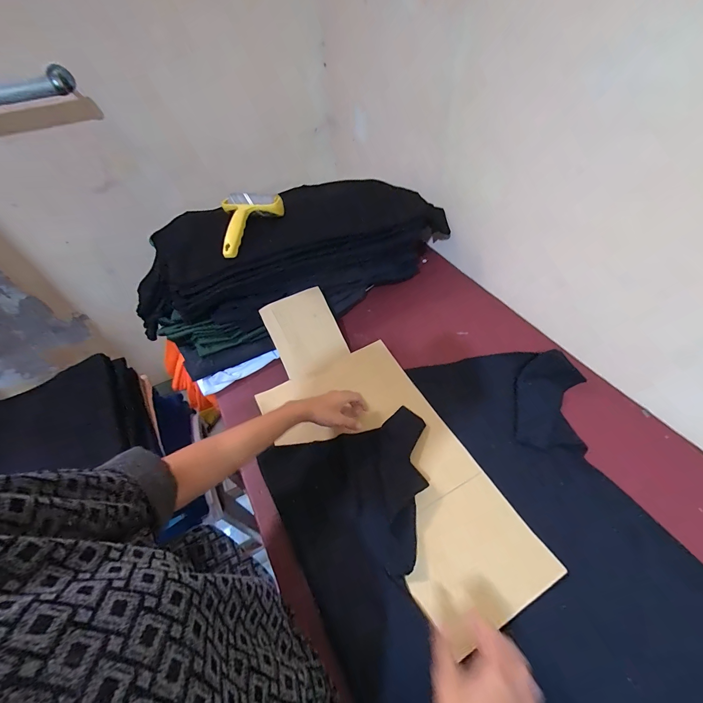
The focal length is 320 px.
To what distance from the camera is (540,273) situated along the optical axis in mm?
649

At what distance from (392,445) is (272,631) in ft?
0.96

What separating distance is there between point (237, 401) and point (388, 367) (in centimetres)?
29.9

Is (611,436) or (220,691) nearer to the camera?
(220,691)

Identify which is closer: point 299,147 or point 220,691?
point 220,691

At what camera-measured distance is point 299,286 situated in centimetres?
62.3

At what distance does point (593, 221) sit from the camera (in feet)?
1.83

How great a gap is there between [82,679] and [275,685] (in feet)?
0.45

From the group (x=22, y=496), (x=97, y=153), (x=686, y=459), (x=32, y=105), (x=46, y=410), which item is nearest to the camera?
(x=22, y=496)

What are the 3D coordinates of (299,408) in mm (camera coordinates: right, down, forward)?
(-75, 82, 461)

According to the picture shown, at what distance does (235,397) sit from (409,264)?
1.584ft

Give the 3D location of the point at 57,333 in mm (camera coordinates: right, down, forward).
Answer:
(-1046, -62, 1137)

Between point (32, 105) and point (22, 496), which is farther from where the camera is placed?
point (32, 105)

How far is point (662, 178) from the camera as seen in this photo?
0.48 m

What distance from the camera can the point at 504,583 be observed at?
1.335 ft

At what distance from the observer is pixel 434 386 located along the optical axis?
61.4 centimetres

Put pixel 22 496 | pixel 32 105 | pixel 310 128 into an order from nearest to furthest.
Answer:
pixel 22 496, pixel 32 105, pixel 310 128

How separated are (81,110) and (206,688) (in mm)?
1140

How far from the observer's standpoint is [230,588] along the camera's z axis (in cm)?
24.9

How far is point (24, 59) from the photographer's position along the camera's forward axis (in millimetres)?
649

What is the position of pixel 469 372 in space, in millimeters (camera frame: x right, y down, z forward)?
(224, 40, 606)

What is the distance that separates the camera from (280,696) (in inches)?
8.85

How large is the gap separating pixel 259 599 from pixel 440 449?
336 millimetres
